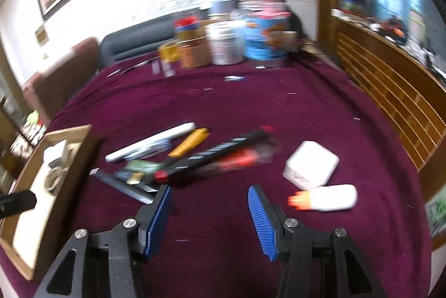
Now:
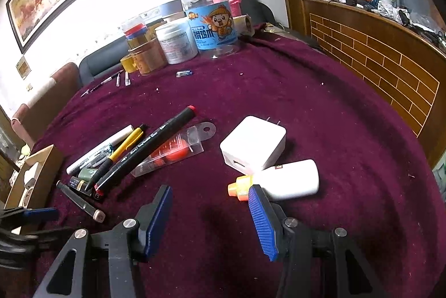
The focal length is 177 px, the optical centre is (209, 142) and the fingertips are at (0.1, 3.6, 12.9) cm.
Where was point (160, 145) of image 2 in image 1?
[229, 152]
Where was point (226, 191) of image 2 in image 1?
[285, 202]
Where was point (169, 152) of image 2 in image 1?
[237, 160]
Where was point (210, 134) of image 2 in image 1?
[276, 149]
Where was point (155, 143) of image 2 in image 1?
[228, 150]
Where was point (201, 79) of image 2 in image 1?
[256, 90]
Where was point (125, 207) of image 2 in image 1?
[182, 205]
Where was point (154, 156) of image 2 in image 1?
[220, 160]
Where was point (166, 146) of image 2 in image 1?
[233, 154]
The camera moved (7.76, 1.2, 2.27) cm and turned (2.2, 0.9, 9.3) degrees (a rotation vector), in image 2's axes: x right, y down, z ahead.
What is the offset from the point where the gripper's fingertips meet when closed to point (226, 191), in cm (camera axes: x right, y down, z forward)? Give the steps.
In image 1: (285, 202)
Lens distortion: too large to triangulate
Depth by eye ≈ 14.7 cm
Right of the camera = (x - centre x) × depth / focal length = (226 - 209) × 14.7 / 177 = 1.4 cm
Down from the camera = (y - centre y) × depth / focal length = (191 - 142) × 14.7 / 177 = 4.1 cm
From the fingertips = (right, down, depth) - fingertips = (1.4, 4.1, 14.7) - (0.1, 3.6, 12.9) = (1.3, 0.5, 1.8) cm
Between the fingers? no
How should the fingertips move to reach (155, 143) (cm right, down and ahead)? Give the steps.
In image 1: (228, 150)
Lens distortion: small
Corrected for the turn = (228, 150) rotated by (-2.2, -0.9, -9.3) degrees = (227, 154)
Disparity in x = 227 - 155 = 72 px
Pixels from centre = 227 - 209 = 18 px
Depth = (focal length × move right - pixels from centre × move ahead) / disparity = (177 × 7.76 - 18 × 2.27) / 72 = (1373.52 - 40.86) / 72 = 1332.66 / 72 = 18.5 cm
Right of the camera ≈ -5.9 cm
Down from the camera ≈ 0.1 cm
From the fingertips = (right, down, depth) - fingertips = (-5.9, 0.1, 18.5) - (0.1, 3.6, 12.9) = (-6.0, -3.5, 5.6) cm
Between the fingers? no
